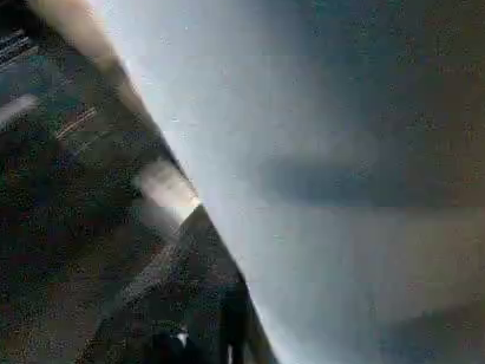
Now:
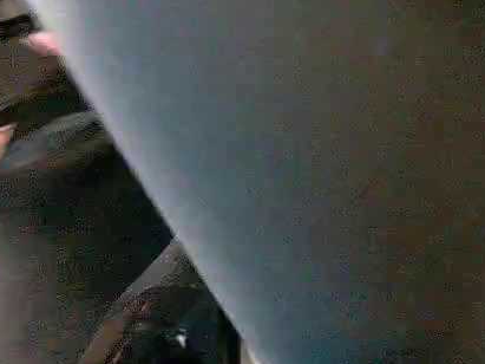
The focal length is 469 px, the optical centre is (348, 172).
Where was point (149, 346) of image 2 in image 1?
on the gripper
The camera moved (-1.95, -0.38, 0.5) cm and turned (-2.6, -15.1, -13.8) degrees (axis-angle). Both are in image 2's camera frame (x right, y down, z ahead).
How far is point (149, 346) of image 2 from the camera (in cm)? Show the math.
Same point in image 1: it moves with the camera, so can't triangulate
Depth by eye ≈ 6.0 cm
